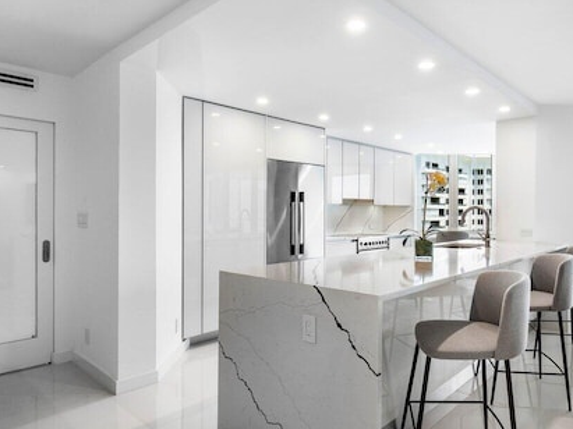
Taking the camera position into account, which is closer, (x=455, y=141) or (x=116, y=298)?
(x=116, y=298)

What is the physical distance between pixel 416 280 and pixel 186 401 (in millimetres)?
1849

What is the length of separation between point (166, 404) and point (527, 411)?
2260mm

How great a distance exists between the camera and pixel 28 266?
376 centimetres

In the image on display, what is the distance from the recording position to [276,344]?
2121 millimetres

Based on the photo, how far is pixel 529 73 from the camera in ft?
11.7

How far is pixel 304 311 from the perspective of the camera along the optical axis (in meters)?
1.97

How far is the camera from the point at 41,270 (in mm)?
3818

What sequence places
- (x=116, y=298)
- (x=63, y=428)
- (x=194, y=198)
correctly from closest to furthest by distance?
(x=63, y=428), (x=116, y=298), (x=194, y=198)

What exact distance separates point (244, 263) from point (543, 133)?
3513 mm

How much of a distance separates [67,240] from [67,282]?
35 centimetres

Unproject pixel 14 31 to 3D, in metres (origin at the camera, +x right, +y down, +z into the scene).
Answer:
(-1.66, -1.13, 2.96)

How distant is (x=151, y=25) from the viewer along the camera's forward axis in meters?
2.80

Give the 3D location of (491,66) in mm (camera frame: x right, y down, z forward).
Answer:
(1642, -1186, 3429)

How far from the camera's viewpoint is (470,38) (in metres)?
2.88

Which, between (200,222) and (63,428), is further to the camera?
(200,222)

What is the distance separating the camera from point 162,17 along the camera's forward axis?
2687mm

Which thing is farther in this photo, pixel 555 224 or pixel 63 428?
pixel 555 224

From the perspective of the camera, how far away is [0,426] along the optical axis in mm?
2725

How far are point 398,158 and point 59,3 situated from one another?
5.38 meters

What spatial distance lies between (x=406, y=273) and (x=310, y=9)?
1.43 meters

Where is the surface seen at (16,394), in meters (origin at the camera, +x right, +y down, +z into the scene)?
(-1.83, 1.23, 3.21)

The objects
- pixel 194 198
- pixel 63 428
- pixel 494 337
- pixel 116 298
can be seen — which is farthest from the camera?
pixel 194 198
